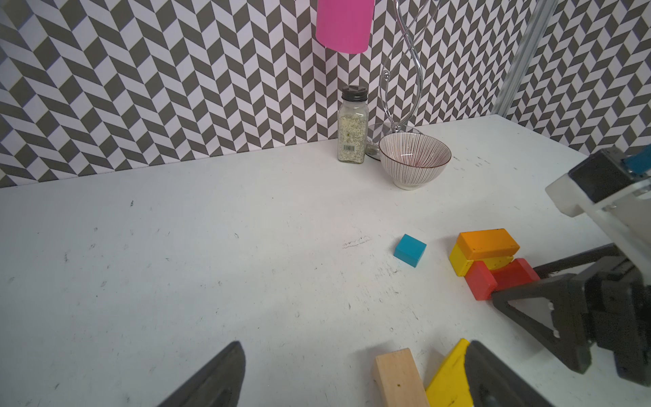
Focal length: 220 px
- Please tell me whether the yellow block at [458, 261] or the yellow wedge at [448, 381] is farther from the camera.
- The yellow block.
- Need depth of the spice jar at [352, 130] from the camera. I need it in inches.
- Approximately 15.5 inches.
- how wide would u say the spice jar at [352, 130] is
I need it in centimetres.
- Approximately 5.1 centimetres.
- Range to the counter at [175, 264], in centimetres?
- Approximately 25.9 centimetres.
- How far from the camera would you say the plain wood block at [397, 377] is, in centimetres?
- Approximately 16.9 centimetres.
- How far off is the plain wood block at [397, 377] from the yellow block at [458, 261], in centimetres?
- Approximately 14.9 centimetres.
